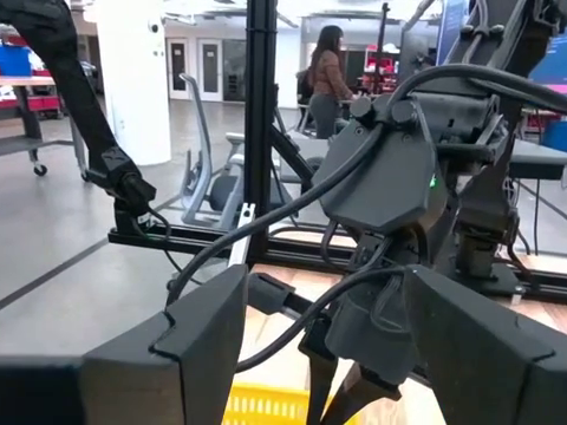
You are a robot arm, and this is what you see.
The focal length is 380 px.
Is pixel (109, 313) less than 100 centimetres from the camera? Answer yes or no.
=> no
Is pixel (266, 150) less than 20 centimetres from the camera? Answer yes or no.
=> no
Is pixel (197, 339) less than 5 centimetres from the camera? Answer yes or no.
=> no
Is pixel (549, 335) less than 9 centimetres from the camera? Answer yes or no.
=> yes
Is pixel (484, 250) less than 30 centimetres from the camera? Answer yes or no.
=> no
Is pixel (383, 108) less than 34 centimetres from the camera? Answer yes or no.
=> yes
